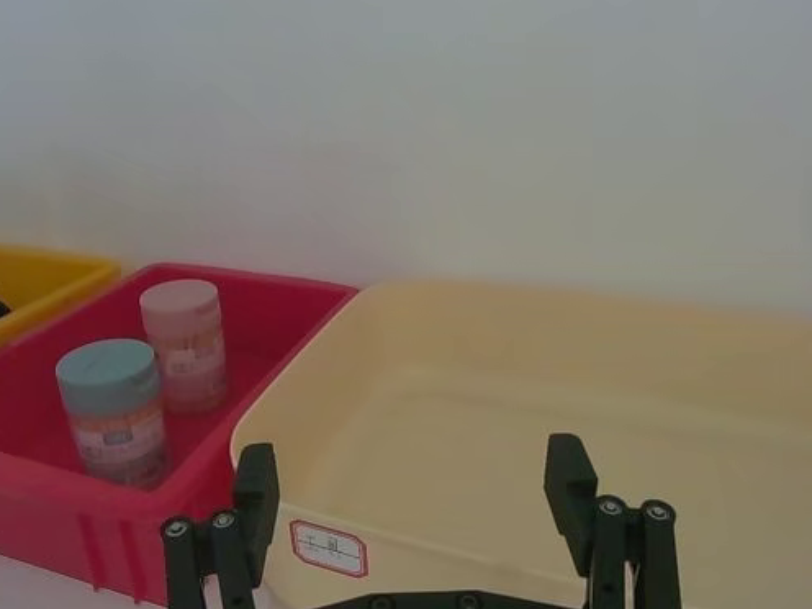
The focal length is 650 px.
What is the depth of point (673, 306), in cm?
41.1
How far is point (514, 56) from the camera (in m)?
0.388
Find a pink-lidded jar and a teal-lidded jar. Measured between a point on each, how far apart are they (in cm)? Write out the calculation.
Pink-lidded jar: pixel (180, 311), depth: about 39.7 cm
Teal-lidded jar: pixel (108, 378), depth: about 32.0 cm
Difference across the image: about 3.7 cm
Depth difference = 39.7 - 32.0 = 7.7 cm
Distance = sqrt(difference across the image^2 + depth difference^2) = sqrt(3.7^2 + 7.7^2) = 8.5 cm
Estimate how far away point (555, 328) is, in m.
0.439
